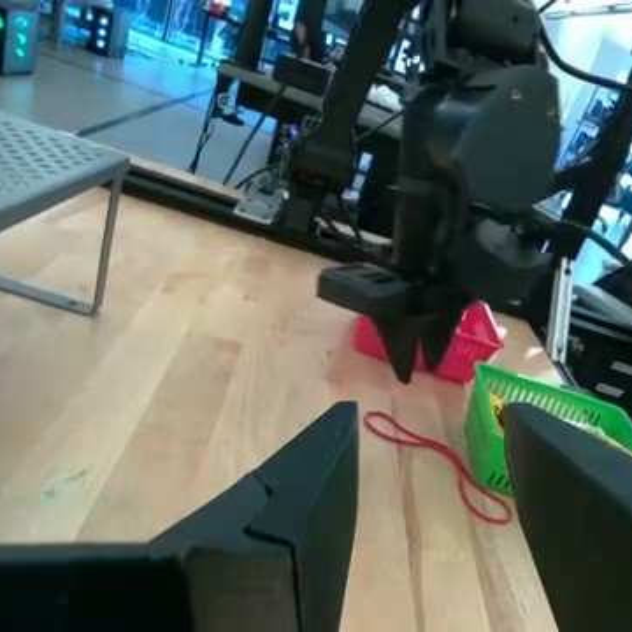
> Determine the left-right offset of the green basket at <515, 385> from the fingertips. Give it in millimeters.
Right by 107 mm
> In the direction the gripper is pointing, how far off is the green basket at <515, 385> in millimeters?
363 mm
